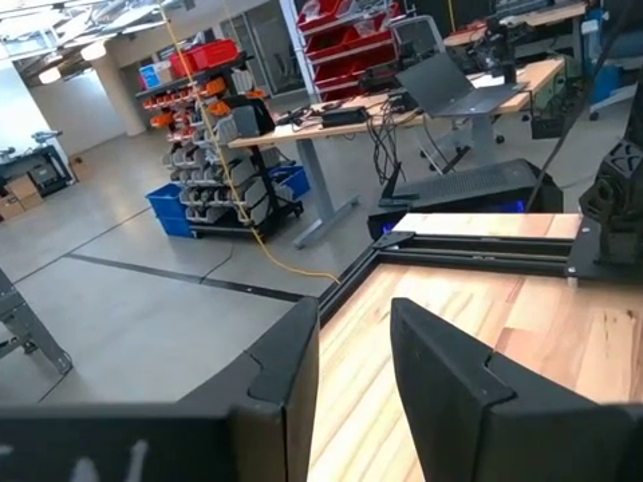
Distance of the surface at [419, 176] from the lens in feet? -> 10.9 feet
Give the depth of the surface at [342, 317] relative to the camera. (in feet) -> 2.2 feet
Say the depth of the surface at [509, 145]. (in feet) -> 10.8 feet
